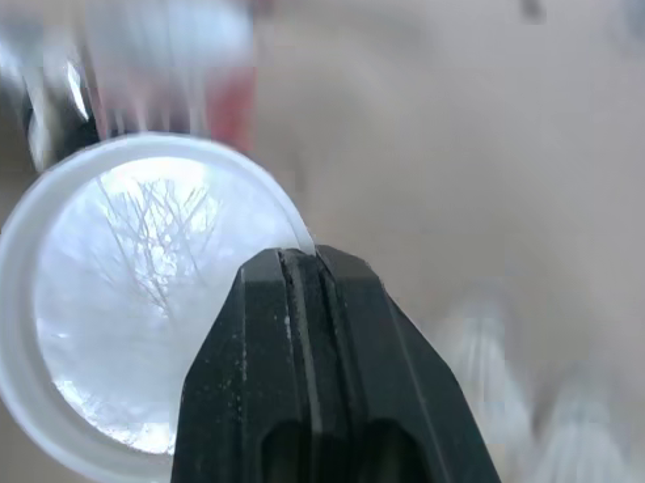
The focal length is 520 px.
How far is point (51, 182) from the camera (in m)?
0.107
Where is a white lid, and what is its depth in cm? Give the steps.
Location: (117, 255)
Endpoints: (33, 439), (217, 144)
Apparent span = √((217 - 33)² + (439 - 144)²) = 348 px
True span ≈ 6.7 cm
Distance = focal length · true span / apparent span = 520 · 6.7 / 348 = 10.0 cm
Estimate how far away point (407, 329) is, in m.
0.067
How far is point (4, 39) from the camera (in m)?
0.302
